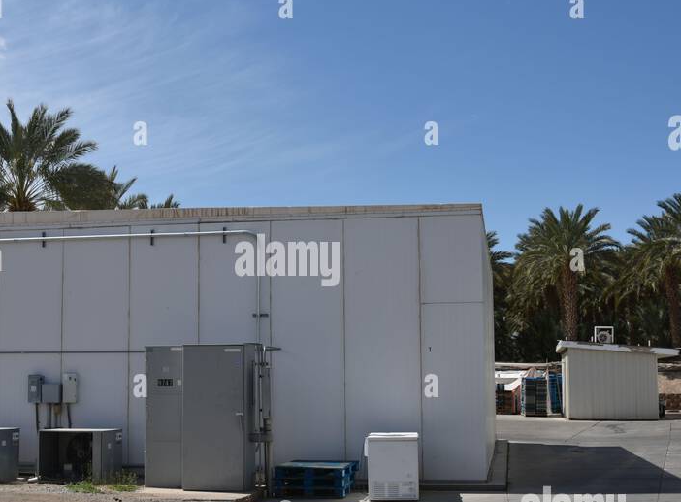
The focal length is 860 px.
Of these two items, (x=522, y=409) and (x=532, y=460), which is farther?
(x=522, y=409)

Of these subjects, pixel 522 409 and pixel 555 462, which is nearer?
pixel 555 462

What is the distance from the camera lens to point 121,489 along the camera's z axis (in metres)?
13.6

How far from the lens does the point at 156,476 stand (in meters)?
13.8

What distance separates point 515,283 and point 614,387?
1113 cm

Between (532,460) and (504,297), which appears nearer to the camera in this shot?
(532,460)

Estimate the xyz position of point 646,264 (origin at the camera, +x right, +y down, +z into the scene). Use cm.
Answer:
(1525, 73, 4424)

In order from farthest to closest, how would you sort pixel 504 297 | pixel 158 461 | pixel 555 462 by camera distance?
pixel 504 297 > pixel 555 462 > pixel 158 461

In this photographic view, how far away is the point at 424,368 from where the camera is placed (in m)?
14.9

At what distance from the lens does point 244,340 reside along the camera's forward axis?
1535 cm

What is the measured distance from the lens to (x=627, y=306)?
49433 millimetres

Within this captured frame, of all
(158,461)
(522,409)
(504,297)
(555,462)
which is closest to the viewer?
(158,461)

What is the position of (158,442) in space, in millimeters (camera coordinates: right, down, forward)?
(-2970, 3117, 13766)

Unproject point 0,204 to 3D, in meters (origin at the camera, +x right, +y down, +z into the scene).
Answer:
(-10.43, -1.43, 26.01)

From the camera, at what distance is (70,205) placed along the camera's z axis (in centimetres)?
2570

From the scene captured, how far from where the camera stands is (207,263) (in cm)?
1571

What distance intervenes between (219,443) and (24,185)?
50.3 ft

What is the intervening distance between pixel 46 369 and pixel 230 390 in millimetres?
4579

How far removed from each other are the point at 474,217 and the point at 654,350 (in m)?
21.7

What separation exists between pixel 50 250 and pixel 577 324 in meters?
34.9

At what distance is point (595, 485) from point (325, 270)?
5898 millimetres

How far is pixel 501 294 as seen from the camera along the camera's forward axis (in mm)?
50045

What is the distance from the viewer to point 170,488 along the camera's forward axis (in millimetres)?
13646
